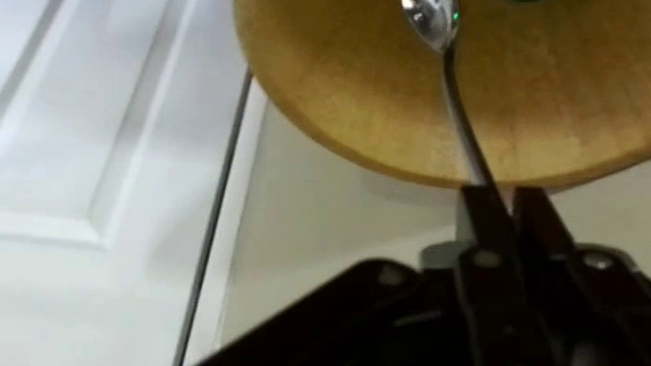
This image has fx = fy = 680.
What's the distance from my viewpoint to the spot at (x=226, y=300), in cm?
About 79.3 cm.
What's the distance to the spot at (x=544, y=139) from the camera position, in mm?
About 494 mm.
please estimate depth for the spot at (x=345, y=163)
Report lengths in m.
About 0.739 m.
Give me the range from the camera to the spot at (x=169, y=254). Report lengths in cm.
About 86.0 cm.
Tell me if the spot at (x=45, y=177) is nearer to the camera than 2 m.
Yes.
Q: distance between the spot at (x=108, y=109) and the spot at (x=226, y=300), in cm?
About 36.4 cm.
